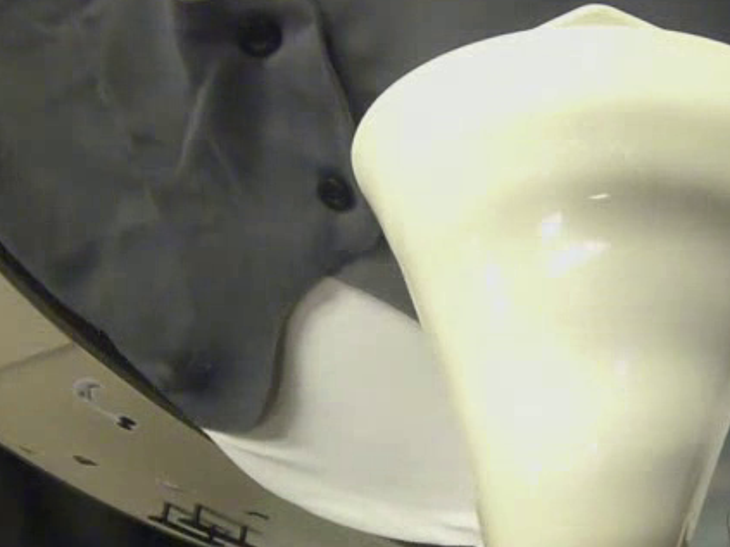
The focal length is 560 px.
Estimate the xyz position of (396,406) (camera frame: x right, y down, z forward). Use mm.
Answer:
(14, 79, 293)

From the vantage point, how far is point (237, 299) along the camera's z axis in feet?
0.886

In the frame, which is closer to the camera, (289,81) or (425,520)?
(289,81)

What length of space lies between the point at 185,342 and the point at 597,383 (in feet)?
0.826

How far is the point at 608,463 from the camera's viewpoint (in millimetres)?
89

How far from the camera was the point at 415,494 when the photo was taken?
338mm

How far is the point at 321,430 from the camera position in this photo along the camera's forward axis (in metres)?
0.327

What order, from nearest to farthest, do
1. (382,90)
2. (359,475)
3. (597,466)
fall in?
1. (597,466)
2. (382,90)
3. (359,475)

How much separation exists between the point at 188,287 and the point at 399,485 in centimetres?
19.1

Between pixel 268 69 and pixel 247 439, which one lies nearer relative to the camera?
pixel 268 69

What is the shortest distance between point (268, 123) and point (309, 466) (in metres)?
0.257

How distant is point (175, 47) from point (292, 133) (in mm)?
64

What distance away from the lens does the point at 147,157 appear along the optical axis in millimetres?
228

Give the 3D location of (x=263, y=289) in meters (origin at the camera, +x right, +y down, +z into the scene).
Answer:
(-0.048, 0.007, 0.261)

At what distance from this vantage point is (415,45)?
0.166m

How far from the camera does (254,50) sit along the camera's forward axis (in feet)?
0.597

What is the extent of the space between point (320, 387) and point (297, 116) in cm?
16.9

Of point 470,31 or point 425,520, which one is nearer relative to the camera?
point 470,31

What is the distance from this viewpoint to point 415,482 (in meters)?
0.331

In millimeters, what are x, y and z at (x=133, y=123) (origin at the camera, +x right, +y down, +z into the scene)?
(-104, -72, 219)

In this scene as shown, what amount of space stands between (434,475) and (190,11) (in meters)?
0.303

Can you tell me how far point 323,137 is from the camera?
196mm

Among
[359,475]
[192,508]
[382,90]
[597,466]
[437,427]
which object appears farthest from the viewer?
[192,508]
